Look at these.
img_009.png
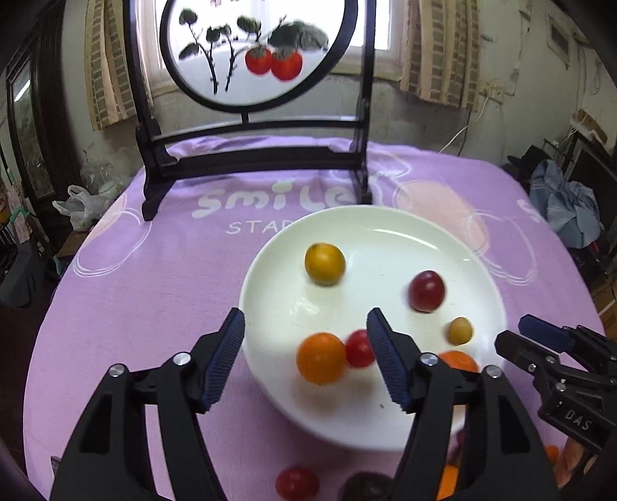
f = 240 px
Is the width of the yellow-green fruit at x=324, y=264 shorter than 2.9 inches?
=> yes
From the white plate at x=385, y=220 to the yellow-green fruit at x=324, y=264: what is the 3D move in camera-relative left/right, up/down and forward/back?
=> left: 3.2 inches, down: 2.0 inches and back: 2.4 inches
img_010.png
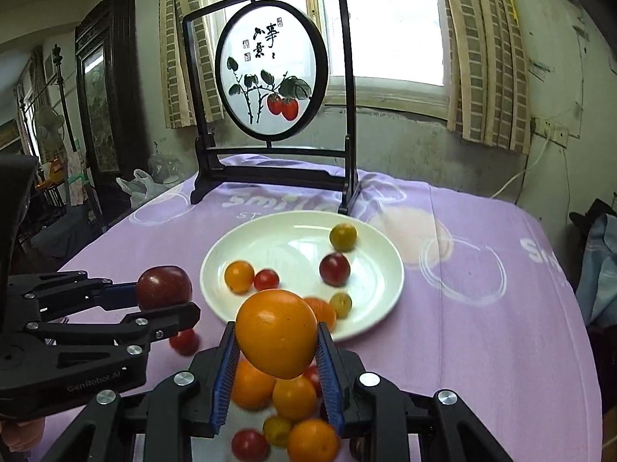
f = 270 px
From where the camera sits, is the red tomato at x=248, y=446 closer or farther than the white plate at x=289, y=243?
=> closer
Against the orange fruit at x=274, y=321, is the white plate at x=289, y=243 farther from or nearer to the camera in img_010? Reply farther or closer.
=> farther
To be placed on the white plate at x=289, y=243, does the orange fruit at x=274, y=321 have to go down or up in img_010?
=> up
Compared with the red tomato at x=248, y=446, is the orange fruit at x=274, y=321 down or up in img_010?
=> up
